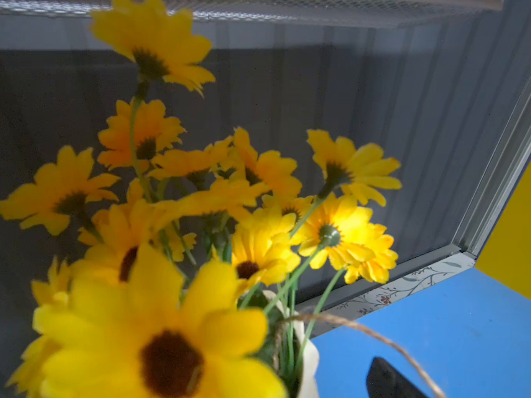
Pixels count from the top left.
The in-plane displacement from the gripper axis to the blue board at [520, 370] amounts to 7.6 in right and 3.0 in down.
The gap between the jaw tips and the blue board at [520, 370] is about 8.5 in.
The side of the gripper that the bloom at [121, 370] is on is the left.
